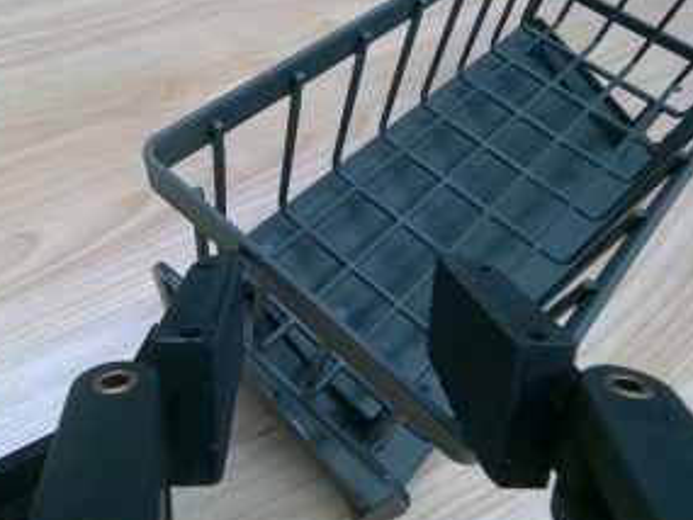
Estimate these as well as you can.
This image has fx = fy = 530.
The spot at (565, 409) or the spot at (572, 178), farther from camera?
The more distant is the spot at (572, 178).
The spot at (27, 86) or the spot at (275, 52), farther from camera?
The more distant is the spot at (275, 52).
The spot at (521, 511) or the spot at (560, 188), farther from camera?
The more distant is the spot at (560, 188).
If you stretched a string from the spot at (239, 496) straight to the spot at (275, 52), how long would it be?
My estimate is 22.9cm.
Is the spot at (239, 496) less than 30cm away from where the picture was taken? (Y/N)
Y
